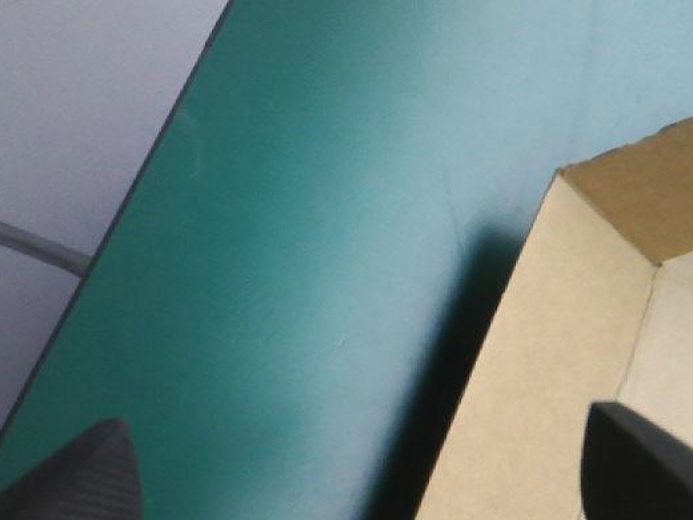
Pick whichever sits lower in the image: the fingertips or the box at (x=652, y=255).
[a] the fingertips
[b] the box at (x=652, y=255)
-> a
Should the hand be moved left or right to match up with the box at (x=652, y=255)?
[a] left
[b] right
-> b
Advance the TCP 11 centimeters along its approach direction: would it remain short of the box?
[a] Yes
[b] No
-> a
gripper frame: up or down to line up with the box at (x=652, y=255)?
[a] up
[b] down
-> b
